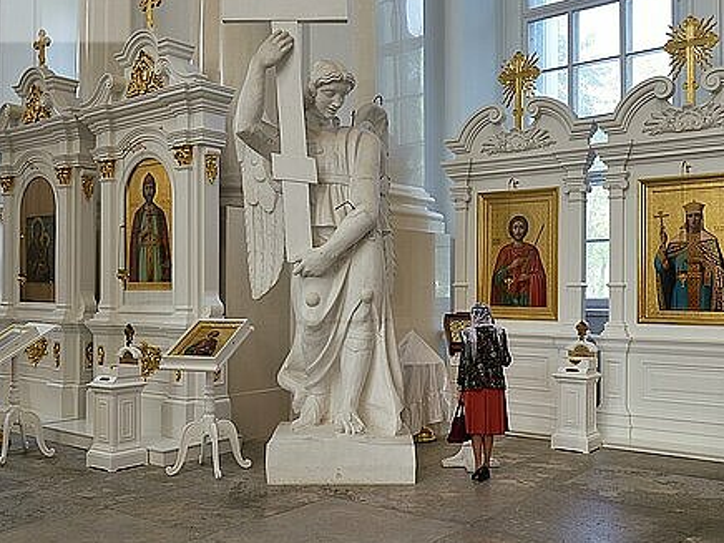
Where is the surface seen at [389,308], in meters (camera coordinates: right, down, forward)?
(0.20, 0.27, 6.50)

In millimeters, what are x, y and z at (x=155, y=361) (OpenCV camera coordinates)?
(-1811, 785, 7773)

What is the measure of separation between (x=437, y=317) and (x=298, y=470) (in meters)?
4.09

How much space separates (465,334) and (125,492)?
2537mm

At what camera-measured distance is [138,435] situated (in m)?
7.04

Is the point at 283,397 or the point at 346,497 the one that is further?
the point at 283,397

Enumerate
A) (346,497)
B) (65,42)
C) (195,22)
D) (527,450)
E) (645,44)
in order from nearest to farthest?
(346,497) → (527,450) → (195,22) → (645,44) → (65,42)

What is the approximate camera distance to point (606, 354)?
26.0ft

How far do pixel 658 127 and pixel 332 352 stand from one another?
11.8 feet

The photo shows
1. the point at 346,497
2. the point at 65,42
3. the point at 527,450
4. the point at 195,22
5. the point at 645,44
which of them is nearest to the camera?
the point at 346,497

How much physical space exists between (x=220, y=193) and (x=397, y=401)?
287cm

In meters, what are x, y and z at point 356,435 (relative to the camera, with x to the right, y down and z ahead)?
(-0.04, 1.14, 6.16)

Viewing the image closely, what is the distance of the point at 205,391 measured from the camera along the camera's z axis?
743 cm

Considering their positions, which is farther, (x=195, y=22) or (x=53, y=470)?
(x=195, y=22)

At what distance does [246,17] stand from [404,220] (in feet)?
12.2

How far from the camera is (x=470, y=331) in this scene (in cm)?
602

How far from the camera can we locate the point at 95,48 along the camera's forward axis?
9748mm

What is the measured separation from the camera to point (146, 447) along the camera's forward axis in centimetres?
701

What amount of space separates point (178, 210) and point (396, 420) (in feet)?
9.12

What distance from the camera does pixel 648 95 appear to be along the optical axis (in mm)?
7734

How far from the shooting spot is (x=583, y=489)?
5.99 m

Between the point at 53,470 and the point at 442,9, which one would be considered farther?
the point at 442,9

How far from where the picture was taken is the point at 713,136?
7340 mm
